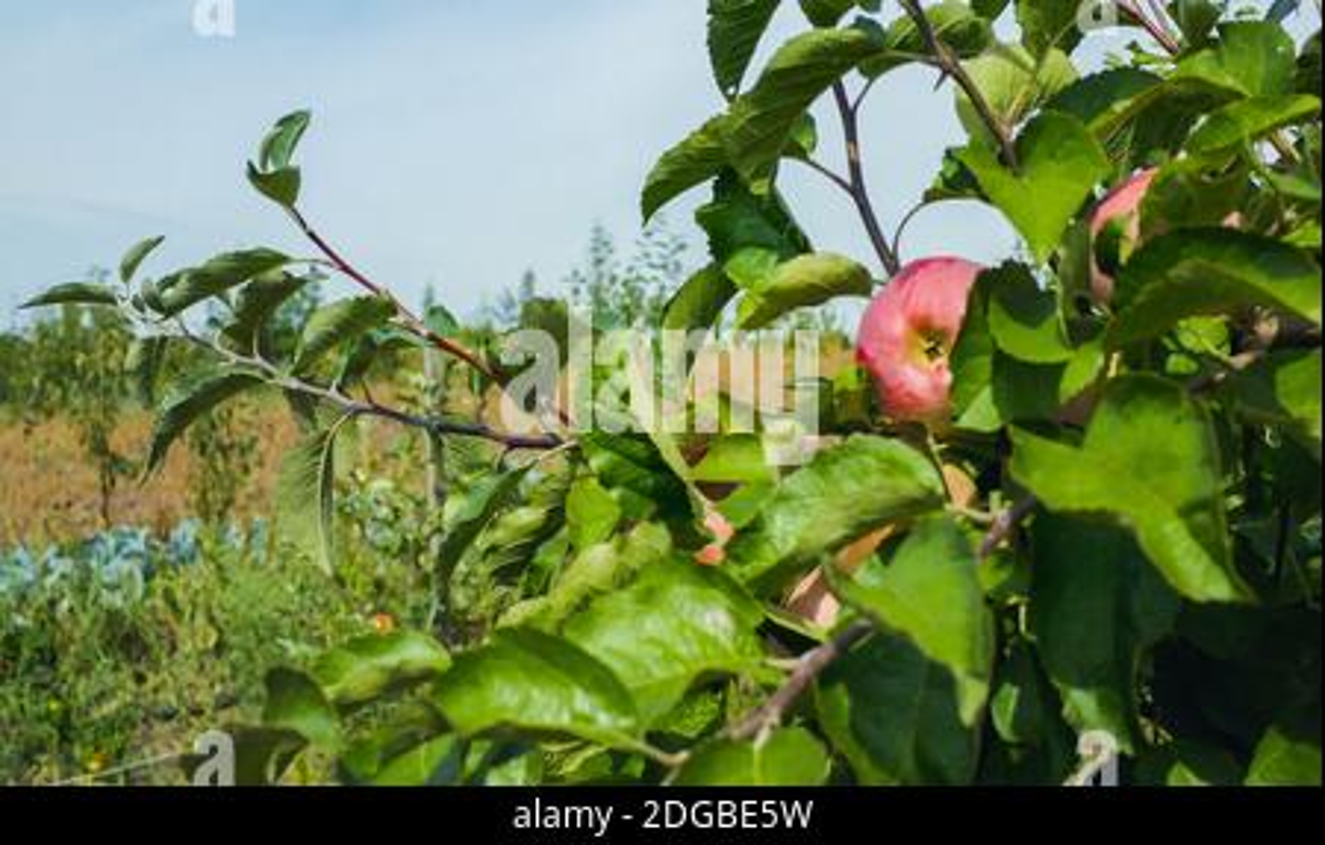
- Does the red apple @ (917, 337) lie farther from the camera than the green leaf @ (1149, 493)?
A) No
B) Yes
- B) Yes
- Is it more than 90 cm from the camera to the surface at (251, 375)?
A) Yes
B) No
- A) Yes
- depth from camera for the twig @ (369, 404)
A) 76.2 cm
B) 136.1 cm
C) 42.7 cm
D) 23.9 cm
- B) 136.1 cm
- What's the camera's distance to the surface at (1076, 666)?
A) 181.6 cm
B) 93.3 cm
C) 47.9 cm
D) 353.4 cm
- B) 93.3 cm
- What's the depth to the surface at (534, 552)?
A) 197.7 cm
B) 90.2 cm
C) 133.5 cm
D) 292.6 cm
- C) 133.5 cm
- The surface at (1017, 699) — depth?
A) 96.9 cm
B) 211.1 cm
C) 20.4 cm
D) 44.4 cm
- A) 96.9 cm
